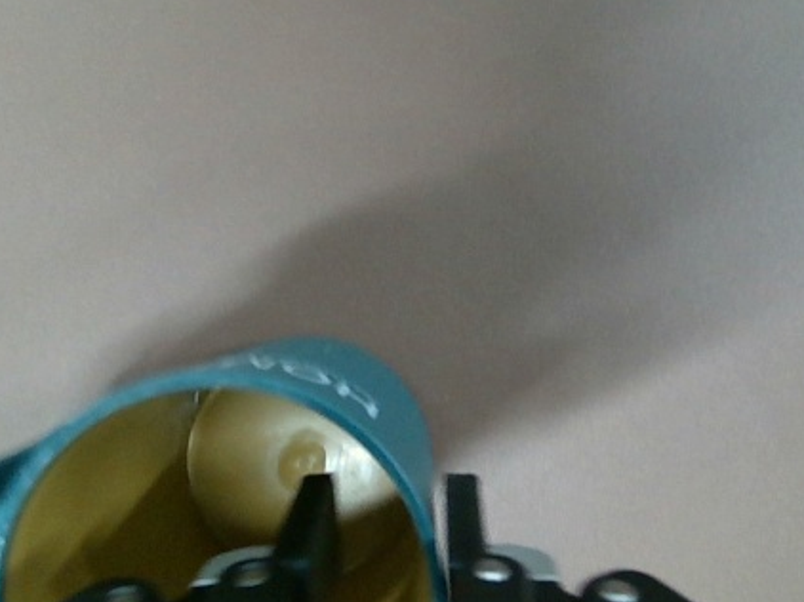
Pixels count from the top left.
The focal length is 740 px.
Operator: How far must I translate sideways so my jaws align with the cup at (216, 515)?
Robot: left 50 mm
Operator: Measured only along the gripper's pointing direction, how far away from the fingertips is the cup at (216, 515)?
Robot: 37 mm
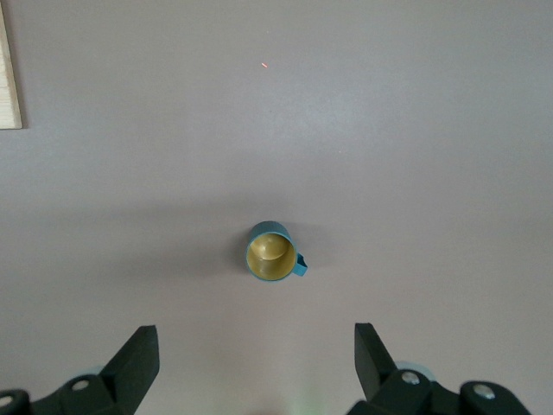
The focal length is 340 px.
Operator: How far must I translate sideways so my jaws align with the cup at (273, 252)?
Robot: right 6 mm
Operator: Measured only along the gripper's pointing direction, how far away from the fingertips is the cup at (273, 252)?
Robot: 435 mm
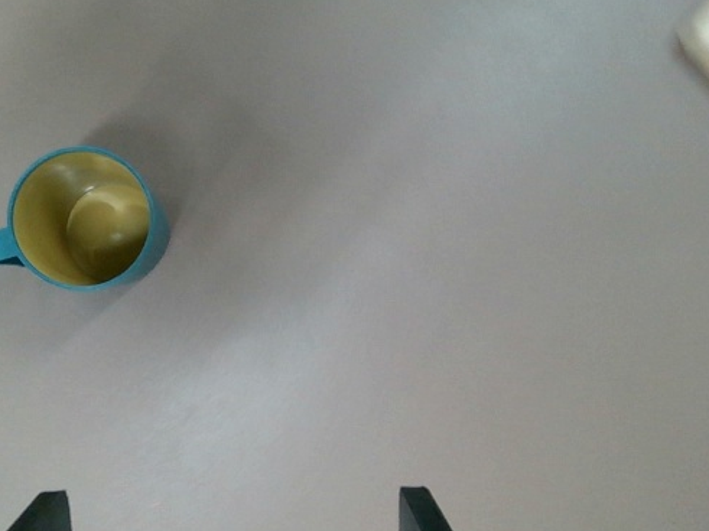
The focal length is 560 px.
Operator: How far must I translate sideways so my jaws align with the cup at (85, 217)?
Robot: left 118 mm
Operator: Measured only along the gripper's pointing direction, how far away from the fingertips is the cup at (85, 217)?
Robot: 241 mm
